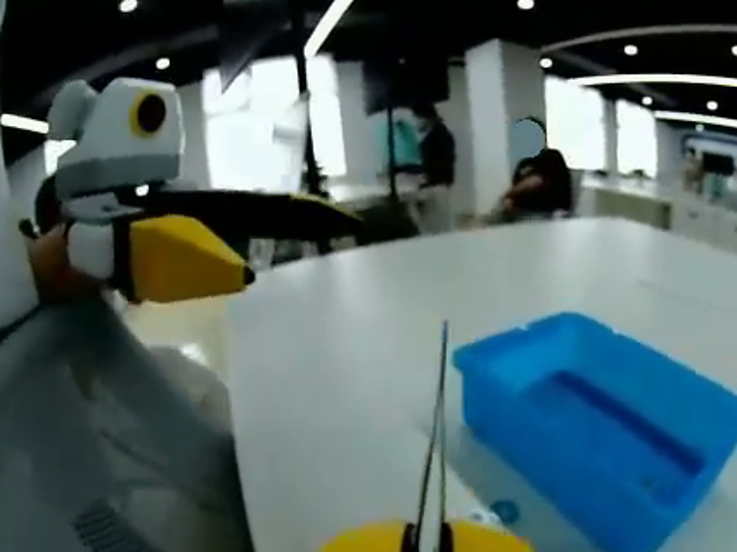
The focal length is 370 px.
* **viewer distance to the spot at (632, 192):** 2.42 m
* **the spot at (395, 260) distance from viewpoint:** 0.66 m
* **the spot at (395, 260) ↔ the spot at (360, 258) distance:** 0.07 m
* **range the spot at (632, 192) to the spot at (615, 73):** 2.67 m
